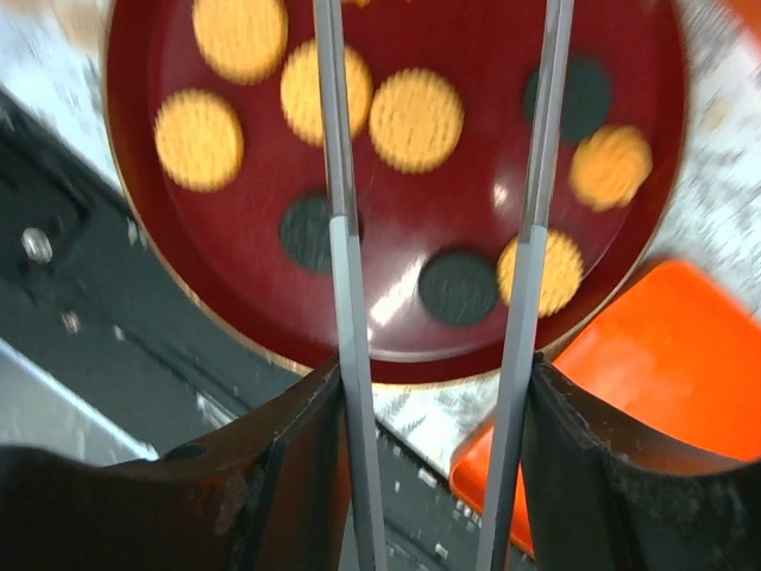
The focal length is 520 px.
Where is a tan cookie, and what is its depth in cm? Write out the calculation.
Pixel: (240, 26)
Edge pixels: (197, 42), (285, 42)
Apparent span = 285 - 197 = 88 px
True span: about 4.6 cm
Distance = focal length * true span / apparent span = 520 * 4.6 / 88 = 27.2 cm
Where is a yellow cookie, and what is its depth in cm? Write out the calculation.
Pixel: (199, 131)
Edge pixels: (199, 91), (199, 190)
Apparent span = 190 - 91 = 99 px
True span: about 5.3 cm
Distance = focal length * true span / apparent span = 520 * 5.3 / 99 = 27.8 cm
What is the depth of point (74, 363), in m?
0.328
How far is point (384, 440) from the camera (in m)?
0.339
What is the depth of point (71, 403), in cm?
33.5
